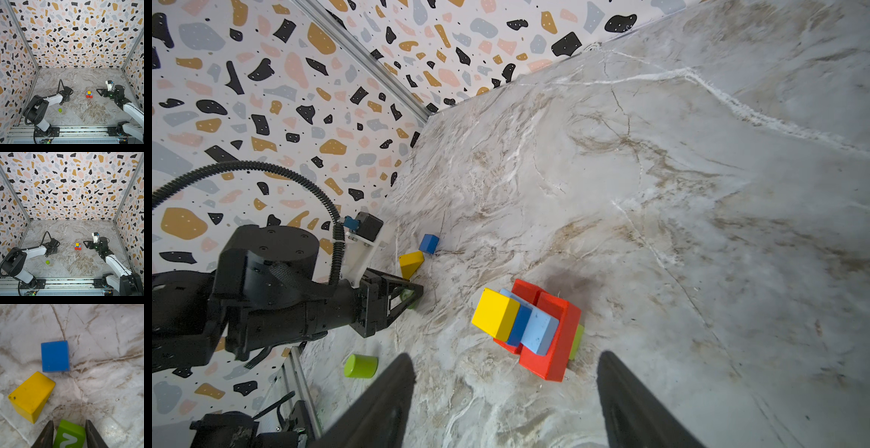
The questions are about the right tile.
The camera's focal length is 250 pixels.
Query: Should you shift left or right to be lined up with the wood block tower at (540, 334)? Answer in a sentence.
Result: Measured against the claw, the wood block tower at (540, 334) lies right.
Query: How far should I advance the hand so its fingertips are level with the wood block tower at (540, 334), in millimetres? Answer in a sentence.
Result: To be level with the wood block tower at (540, 334), the gripper must still advance 78 mm.
